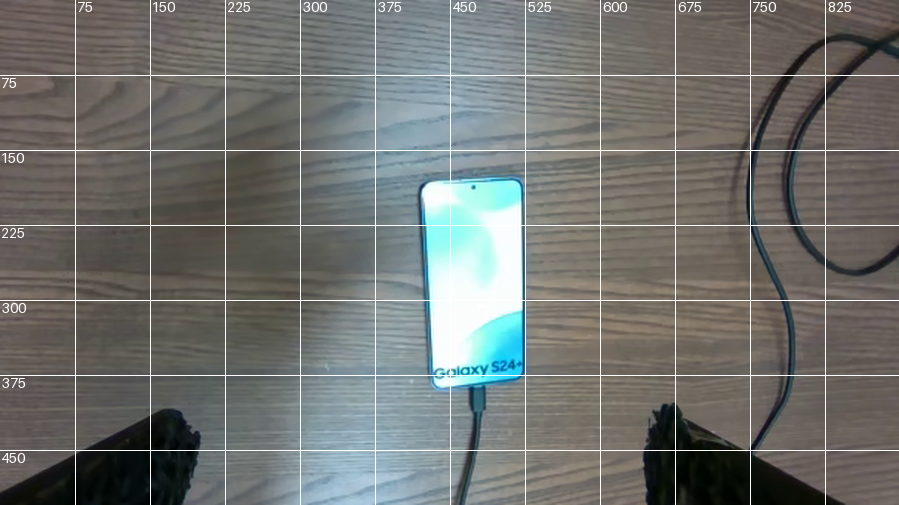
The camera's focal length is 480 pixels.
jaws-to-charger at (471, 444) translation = 37 mm right, then 233 mm down, then 220 mm forward
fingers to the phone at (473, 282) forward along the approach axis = 245 mm
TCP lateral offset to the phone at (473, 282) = 35 mm right
